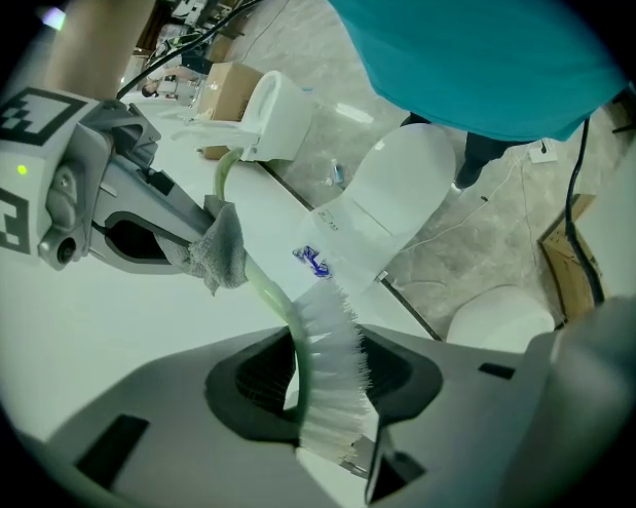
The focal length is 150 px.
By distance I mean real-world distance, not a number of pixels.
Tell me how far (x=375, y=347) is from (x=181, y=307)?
0.612m

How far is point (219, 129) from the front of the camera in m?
0.692

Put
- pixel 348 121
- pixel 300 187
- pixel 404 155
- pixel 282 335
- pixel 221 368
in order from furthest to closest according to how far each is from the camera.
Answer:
1. pixel 300 187
2. pixel 348 121
3. pixel 404 155
4. pixel 282 335
5. pixel 221 368

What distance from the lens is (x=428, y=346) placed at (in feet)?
0.226

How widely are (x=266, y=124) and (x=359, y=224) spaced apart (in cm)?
91.8

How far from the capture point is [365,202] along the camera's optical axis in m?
0.641

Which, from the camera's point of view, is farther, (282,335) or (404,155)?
(404,155)

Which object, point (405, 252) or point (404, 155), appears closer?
point (404, 155)

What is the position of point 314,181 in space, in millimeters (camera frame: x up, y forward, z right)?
(618, 1236, -27)

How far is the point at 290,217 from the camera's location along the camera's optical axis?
106.8 cm

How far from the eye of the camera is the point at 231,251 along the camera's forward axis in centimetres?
9.4

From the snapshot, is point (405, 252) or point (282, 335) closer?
point (282, 335)

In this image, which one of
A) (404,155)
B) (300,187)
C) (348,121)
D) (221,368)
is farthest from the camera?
(300,187)

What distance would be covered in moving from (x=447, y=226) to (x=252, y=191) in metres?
1.364

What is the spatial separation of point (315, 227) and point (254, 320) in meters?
0.418

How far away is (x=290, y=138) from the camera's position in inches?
41.70

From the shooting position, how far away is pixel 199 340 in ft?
1.269

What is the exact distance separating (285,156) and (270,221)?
0.674 m

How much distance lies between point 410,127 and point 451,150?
6.79 inches

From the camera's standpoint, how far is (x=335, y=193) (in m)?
1.163

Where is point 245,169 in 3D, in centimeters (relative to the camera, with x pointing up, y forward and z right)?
(75.0, 121.1, -65.3)

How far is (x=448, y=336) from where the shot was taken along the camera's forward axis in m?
0.711

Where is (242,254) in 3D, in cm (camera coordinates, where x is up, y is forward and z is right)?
(0.0, 9.6, -4.9)
